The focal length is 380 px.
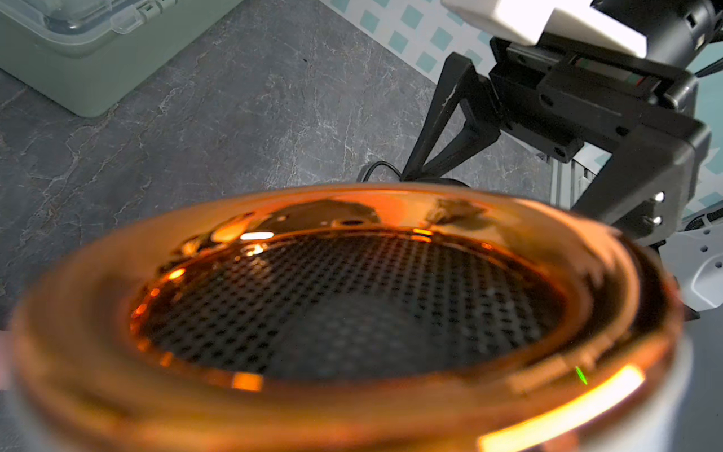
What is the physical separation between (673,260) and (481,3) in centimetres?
37.9

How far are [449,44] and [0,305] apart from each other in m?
0.64

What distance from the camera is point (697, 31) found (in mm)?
175

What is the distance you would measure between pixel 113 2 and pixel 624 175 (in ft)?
1.18

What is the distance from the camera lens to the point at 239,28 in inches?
19.73

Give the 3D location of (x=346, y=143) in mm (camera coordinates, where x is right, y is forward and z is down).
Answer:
(-19, 492, -102)

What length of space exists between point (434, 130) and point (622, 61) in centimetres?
9.4

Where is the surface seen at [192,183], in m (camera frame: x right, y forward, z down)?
(-0.172, 0.382, -0.041)

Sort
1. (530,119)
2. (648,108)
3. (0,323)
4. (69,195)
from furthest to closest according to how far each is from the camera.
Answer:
(69,195) → (0,323) → (530,119) → (648,108)

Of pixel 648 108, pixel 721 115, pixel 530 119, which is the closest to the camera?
pixel 648 108

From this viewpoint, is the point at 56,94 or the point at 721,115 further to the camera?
the point at 721,115

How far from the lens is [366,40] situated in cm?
60.4

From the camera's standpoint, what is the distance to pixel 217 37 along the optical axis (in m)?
0.48

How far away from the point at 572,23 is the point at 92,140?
402mm

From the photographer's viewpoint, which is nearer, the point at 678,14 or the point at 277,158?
the point at 678,14

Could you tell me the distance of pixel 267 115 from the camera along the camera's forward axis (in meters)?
0.46

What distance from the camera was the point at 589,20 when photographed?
145 mm

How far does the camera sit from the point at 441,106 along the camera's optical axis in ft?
0.72

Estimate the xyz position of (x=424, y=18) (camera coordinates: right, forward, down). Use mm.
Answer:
(103, 611, -319)

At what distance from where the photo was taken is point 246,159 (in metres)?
0.42

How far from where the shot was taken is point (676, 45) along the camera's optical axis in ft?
0.57

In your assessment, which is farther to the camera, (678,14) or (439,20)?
(439,20)

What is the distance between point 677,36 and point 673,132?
6.2 cm
